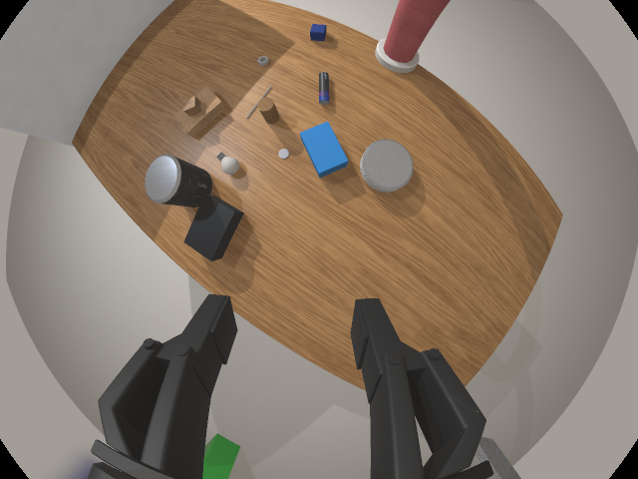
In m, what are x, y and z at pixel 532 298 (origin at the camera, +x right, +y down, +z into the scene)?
(1.633, 0.453, 1.216)

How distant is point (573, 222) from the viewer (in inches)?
45.79

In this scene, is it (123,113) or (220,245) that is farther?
(123,113)

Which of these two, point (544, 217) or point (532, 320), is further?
point (532, 320)

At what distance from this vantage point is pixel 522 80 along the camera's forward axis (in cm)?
110.4

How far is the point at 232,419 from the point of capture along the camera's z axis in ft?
4.377

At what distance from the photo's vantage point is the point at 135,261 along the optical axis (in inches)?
50.25

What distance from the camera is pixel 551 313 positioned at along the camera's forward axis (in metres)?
1.218

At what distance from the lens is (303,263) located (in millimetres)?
390

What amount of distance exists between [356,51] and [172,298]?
157.3 cm

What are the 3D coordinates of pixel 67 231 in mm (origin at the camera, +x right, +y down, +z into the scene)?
(-2394, -81, 1292)

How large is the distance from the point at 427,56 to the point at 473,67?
0.394 metres

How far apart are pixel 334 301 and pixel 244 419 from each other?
166.1 centimetres

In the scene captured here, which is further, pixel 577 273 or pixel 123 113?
pixel 577 273

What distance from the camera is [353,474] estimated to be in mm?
1355

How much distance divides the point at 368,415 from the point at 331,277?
1520 millimetres

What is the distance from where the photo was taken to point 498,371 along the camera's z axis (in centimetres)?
125.8
